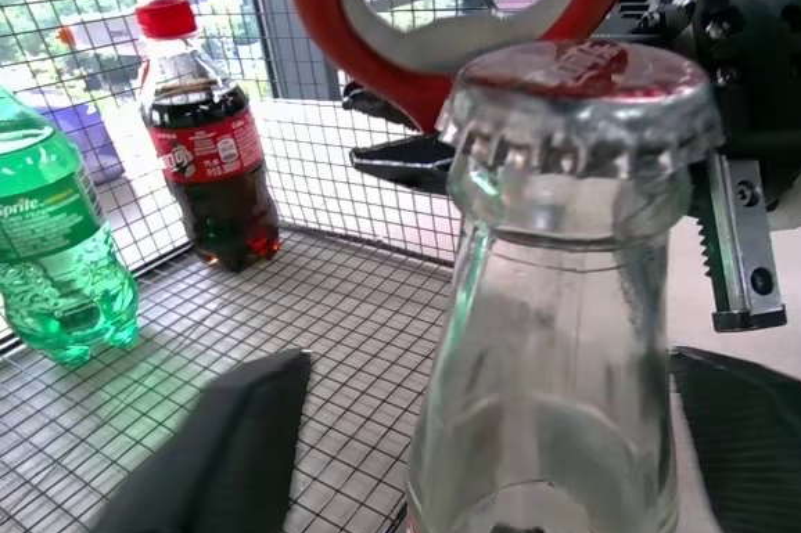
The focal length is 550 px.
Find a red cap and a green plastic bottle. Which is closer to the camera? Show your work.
Red cap: at (166, 18), depth ≈ 28.4 cm
Green plastic bottle: at (57, 272), depth ≈ 25.3 cm
Depths: 25.3 < 28.4
Closer: green plastic bottle
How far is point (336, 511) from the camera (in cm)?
21.6
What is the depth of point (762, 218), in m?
0.121
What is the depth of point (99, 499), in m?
0.224
